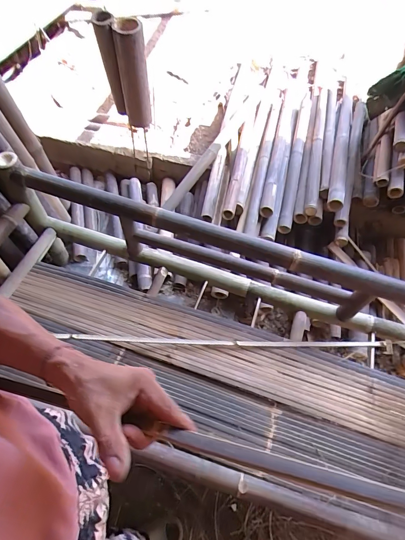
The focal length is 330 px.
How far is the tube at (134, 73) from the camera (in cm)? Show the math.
Edges: (126, 17), (138, 128)
Actual size ~ 42.2 cm
Size in the image = sqrt((138 - 126)**2 + (128 - 17)**2) = 112 px
Distance = focal length * actual size / size in the image = 330 * 42.2 / 112 = 124.3 cm
